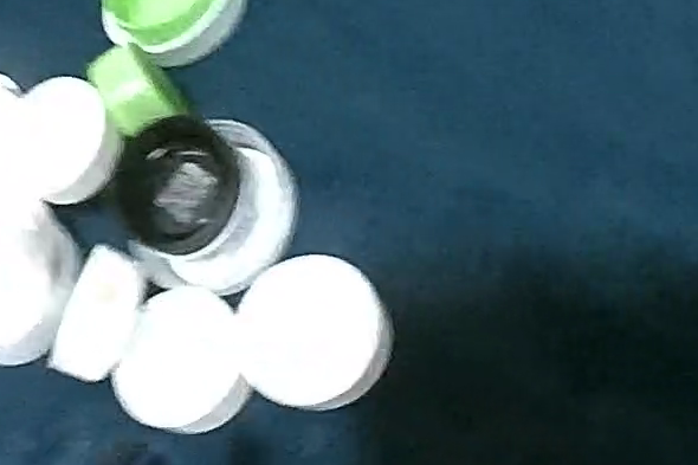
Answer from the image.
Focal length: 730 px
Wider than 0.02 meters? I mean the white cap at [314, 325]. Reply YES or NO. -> YES
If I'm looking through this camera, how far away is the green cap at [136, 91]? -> Roughly 0.153 meters.
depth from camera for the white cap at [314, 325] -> Looks like 0.142 meters.
